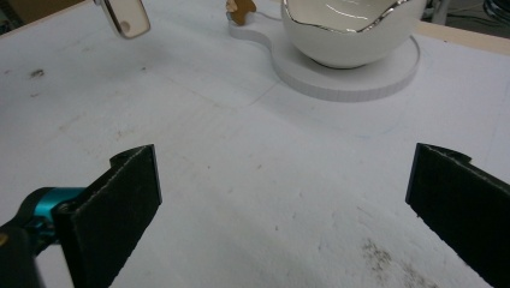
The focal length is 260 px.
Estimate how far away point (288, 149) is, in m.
0.234
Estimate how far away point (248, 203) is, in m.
0.203
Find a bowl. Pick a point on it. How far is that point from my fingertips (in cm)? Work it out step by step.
Where the fingertips would meet: at (275, 158), depth ≈ 11.2 cm
Bowl: at (345, 33), depth ≈ 22.1 cm
Forward = object depth − fingertip depth = 22.1 − 11.2 = 10.9 cm
Right of the fingertips ≈ 6.9 cm
Down from the fingertips ≈ -10.1 cm
Straight-line distance = √(forward² + right² + down²) = √(10.9² + 6.9² + (-10.1)²) = 16.4 cm
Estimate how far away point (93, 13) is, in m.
0.480
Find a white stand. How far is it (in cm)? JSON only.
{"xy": [367, 83], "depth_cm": 26.1}
